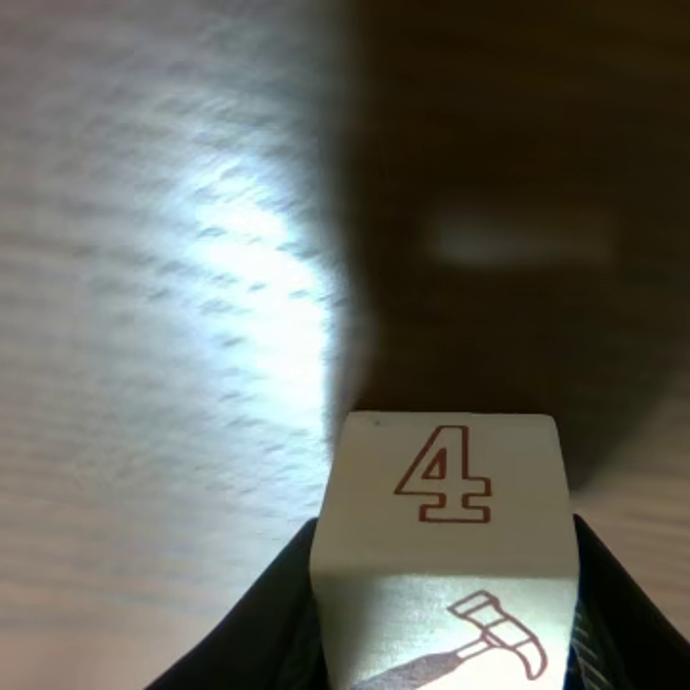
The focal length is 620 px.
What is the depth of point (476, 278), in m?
0.082
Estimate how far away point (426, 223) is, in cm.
7.7
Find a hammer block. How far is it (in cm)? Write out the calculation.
Pixel: (443, 558)
Endpoints: (313, 551), (575, 551)
Size in pixels = 575 − 313 = 262 px
True size ≈ 3.2 cm
Depth = focal length × true size ÷ size in pixels = 620 × 3.2 ÷ 262 = 7.6 cm
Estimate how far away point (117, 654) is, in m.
0.137
